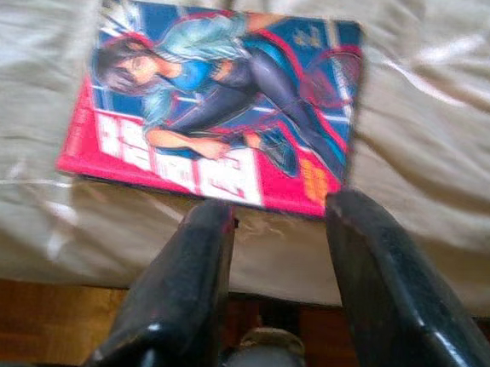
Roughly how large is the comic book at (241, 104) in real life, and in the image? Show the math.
Physical size ~ 21.0 cm
Edges: (83, 80), (351, 122)
Size in the image = sqrt((351 - 83)**2 + (122 - 80)**2) = 271 px
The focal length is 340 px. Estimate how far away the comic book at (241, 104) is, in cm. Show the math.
Distance from the camera = focal length * physical size / size in the image = 340 * 21.0 / 271 = 26.3 cm
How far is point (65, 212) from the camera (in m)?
0.268
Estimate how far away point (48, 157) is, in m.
0.271
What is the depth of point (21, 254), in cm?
27.9
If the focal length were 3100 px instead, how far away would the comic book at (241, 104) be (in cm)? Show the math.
Distance from the camera = focal length * physical size / size in the image = 3100 * 21.0 / 271 = 240.2 cm
